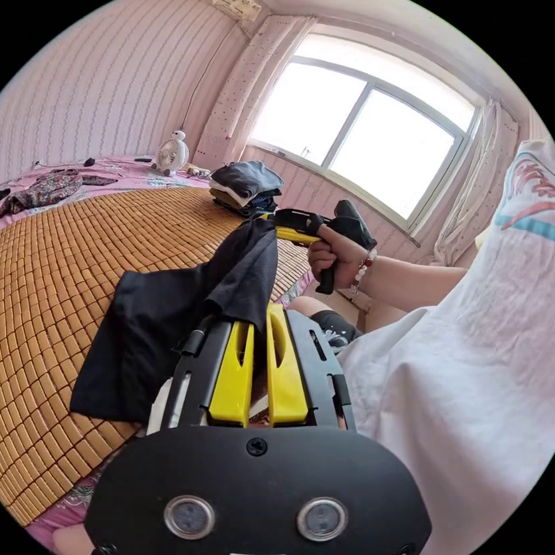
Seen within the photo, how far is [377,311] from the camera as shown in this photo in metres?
1.704

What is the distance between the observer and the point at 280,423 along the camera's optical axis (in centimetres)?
5.4

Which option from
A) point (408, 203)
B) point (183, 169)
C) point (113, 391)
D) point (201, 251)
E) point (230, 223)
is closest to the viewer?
point (113, 391)

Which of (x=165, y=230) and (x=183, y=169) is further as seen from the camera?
(x=183, y=169)

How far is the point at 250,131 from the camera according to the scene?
62.11 inches

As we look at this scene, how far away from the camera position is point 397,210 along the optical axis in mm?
1569

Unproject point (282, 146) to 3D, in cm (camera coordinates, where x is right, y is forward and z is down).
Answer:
(6.7, 174.3, -139.3)

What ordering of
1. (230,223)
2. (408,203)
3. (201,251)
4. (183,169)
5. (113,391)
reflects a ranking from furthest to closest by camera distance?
(408,203) → (183,169) → (230,223) → (201,251) → (113,391)

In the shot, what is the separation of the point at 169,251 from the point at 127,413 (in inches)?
16.43

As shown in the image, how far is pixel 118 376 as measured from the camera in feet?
0.585

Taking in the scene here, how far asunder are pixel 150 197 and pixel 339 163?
5.528 feet

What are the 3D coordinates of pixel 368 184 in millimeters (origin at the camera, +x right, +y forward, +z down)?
(881, 1599, -914)

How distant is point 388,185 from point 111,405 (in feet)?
7.105

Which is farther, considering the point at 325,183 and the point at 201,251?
the point at 325,183

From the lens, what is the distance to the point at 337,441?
42mm

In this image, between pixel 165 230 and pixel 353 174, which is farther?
pixel 353 174

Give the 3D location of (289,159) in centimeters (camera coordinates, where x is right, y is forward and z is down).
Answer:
(12.9, 164.6, -115.4)

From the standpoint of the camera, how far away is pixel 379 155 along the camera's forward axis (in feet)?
4.769

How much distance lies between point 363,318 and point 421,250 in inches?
34.81

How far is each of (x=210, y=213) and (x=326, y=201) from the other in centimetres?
122.1

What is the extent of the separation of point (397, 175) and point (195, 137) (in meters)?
2.201

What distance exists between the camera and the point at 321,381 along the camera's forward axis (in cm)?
6.8

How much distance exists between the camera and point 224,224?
0.739 m
